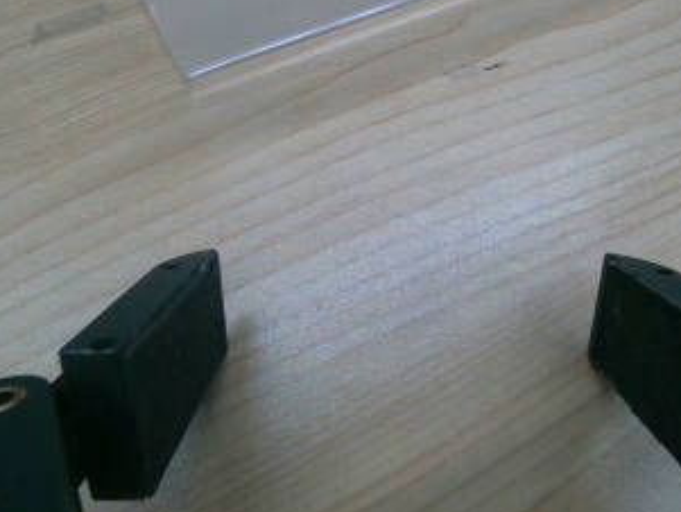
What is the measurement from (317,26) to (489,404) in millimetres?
120

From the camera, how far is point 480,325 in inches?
4.09

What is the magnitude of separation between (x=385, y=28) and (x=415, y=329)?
0.321ft

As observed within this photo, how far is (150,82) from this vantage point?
142mm

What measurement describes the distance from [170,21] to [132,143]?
0.049 m

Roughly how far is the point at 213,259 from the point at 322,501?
0.158 feet

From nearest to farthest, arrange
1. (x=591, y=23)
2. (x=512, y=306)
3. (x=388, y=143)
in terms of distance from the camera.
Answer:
(x=512, y=306), (x=388, y=143), (x=591, y=23)

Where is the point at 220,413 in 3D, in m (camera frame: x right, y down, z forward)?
(-0.024, 0.031, 0.097)

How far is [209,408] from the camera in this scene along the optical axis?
0.322 ft

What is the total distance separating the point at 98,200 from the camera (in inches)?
4.84

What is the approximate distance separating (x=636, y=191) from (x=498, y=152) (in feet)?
0.116

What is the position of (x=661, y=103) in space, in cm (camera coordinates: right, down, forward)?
(9.1, -4.3, 13.2)

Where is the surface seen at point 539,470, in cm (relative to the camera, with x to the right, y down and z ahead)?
(3.8, 4.0, 9.0)

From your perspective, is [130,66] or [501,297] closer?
[501,297]

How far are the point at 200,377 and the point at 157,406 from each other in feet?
0.042

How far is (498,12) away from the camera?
153mm

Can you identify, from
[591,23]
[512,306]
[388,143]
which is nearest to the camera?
[512,306]

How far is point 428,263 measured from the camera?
0.365 feet

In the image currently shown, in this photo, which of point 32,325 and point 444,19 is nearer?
point 32,325

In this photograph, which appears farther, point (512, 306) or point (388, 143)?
point (388, 143)

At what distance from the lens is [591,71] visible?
139 mm

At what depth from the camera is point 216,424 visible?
3.80 inches

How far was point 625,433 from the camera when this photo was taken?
9.2cm
